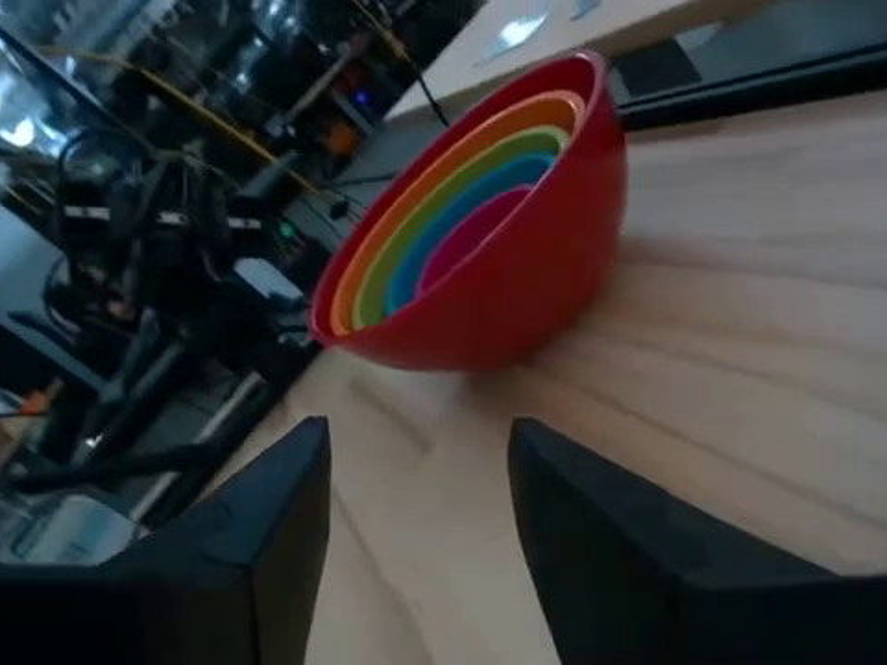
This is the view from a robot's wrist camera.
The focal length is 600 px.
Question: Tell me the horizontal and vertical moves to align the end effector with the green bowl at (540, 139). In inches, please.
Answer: Right by 4.2 in; up by 1.5 in

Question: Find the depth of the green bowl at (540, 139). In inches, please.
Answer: 15.9 in

